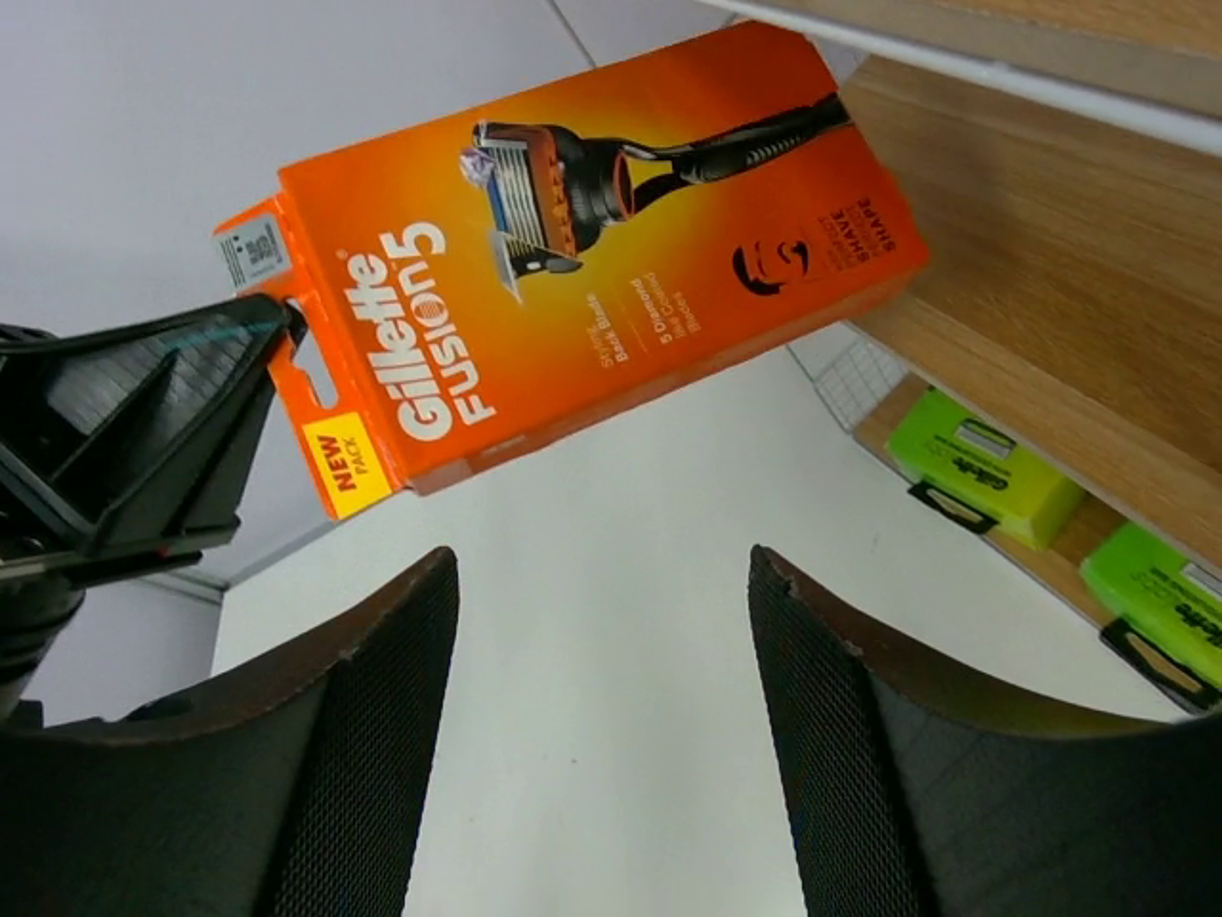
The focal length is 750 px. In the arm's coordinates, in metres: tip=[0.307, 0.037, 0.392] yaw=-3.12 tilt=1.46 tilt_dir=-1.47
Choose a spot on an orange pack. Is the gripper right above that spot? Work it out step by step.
Orange pack: pixel (516, 268)
Spot straight below the gripper: (987, 795)
Gap right in the picture ≈ -0.027 m
Gap up in the picture ≈ 0.099 m
Picture right, in the arm's axes = (cos(yaw), sin(yaw)) = (cos(-3.12), sin(-3.12)) = (-1.000, -0.022)
Picture up, in the arm's axes = (-sin(yaw), cos(yaw)) = (0.022, -1.000)
Move = gap right · picture right + gap up · picture up = -0.027 · (-1.000, -0.022) + 0.099 · (0.022, -1.000) = (0.029, -0.098) m
Goal = tip + move = (0.307, 0.037) + (0.029, -0.098) = (0.336, -0.061) m
Distance to move = √(0.029² + (-0.098)²) = 0.102 m
Lined up (within 0.02 m)? 0.102 ≥ 0.02, so no
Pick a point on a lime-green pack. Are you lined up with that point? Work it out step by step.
Lime-green pack: pixel (944, 447)
Spot straight below the gripper: (987, 795)
Gap right in the picture ≈ 0.036 m, after correcting for the viewing angle (in raw pixels, the point is left of the landing spot)
Gap up in the picture ≈ 0.183 m
Picture right, in the arm's axes = (cos(yaw), sin(yaw)) = (cos(-3.12), sin(-3.12)) = (-1.000, -0.022)
Picture up, in the arm's axes = (-sin(yaw), cos(yaw)) = (0.022, -1.000)
Move = gap right · picture right + gap up · picture up = 0.036 · (-1.000, -0.022) + 0.183 · (0.022, -1.000) = (-0.032, -0.184) m
Goal = tip + move = (0.307, 0.037) + (-0.032, -0.184) = (0.275, -0.147) m
Distance to move = √((-0.032)² + (-0.184)²) = 0.187 m
Lined up (within 0.02 m)? 0.187 ≥ 0.02, so no
